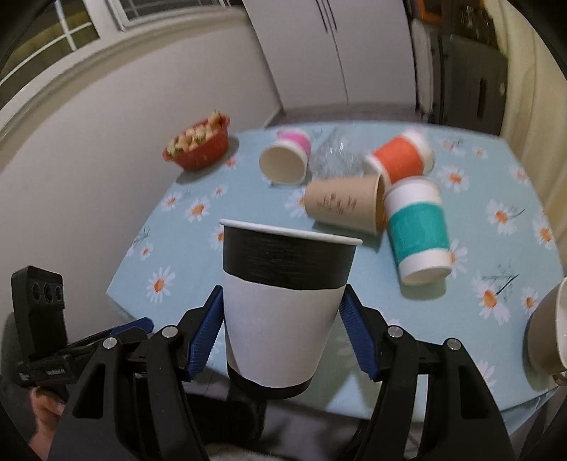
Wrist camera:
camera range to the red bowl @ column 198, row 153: 17 inches
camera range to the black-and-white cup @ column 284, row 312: 3 inches
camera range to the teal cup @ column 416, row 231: 7 inches
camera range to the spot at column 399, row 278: 8 inches
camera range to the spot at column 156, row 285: 12 inches
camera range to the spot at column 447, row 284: 7 inches
